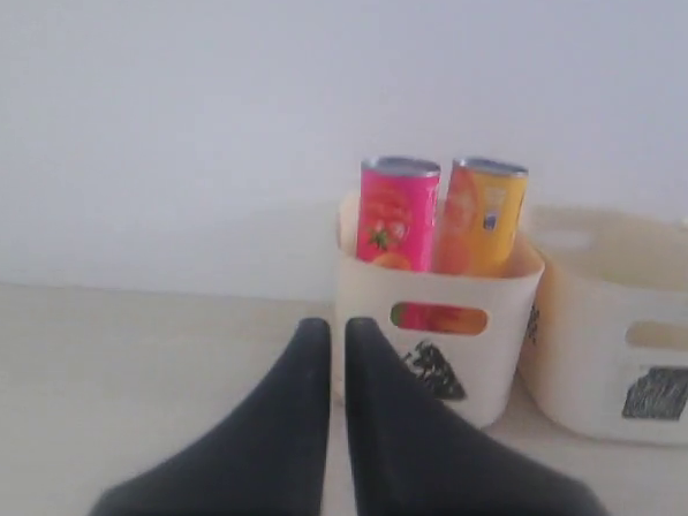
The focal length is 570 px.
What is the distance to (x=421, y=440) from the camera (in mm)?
71

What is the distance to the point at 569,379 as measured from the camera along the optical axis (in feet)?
1.649

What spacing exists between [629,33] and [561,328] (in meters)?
0.340

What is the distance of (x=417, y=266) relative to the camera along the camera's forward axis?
1.570ft

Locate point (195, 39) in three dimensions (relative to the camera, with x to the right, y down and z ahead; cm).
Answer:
(-16.1, -23.7, 60.5)

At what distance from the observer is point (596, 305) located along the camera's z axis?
466 mm

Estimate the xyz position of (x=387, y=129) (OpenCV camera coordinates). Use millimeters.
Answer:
(50, -147, 644)

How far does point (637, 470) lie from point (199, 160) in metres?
0.528

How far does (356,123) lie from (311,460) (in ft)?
1.971

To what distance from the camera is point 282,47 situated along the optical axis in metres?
0.608

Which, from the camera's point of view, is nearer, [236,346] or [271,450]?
[271,450]

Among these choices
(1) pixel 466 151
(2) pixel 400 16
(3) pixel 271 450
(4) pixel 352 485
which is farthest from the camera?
(1) pixel 466 151

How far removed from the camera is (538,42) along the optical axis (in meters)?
0.606

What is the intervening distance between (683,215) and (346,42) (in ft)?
1.482

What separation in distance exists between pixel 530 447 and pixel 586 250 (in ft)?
0.980

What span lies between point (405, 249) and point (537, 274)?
108 millimetres

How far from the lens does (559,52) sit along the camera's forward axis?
61.1 cm

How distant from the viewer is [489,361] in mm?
474

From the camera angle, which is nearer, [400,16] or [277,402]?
[277,402]

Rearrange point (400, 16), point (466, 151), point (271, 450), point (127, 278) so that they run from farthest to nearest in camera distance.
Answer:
1. point (127, 278)
2. point (466, 151)
3. point (400, 16)
4. point (271, 450)

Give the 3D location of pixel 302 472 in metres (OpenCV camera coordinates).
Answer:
(-0.004, 0.023, 0.063)

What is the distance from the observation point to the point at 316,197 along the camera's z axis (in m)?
0.673

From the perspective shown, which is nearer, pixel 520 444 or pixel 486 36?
pixel 520 444
